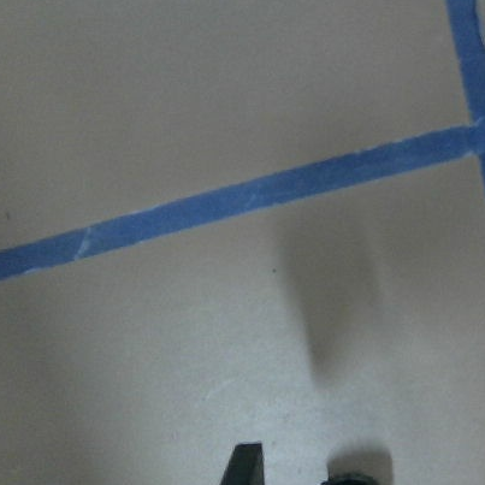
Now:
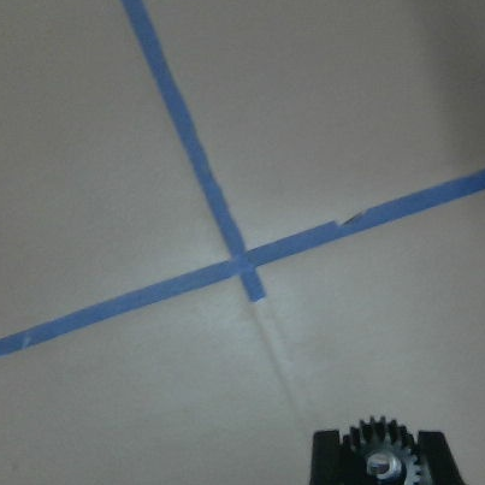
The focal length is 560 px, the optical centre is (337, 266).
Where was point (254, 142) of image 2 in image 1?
out of view
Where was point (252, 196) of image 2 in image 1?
out of view
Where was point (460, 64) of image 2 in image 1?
out of view
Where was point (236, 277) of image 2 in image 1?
[472, 157]
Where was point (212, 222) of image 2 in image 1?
[449, 56]
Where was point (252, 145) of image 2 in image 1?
out of view
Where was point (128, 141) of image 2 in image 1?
out of view
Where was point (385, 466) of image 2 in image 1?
moved
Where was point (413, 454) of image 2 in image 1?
on the gripper
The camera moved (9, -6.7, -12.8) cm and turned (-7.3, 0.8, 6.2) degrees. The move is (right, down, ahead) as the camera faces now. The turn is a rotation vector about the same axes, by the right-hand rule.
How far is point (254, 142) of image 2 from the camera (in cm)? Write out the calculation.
Same point in image 1: out of view, so can't triangulate
Estimated depth ≈ 28.0 cm
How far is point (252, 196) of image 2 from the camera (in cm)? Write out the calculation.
Same point in image 1: out of view, so can't triangulate
Estimated depth ≈ 28.8 cm
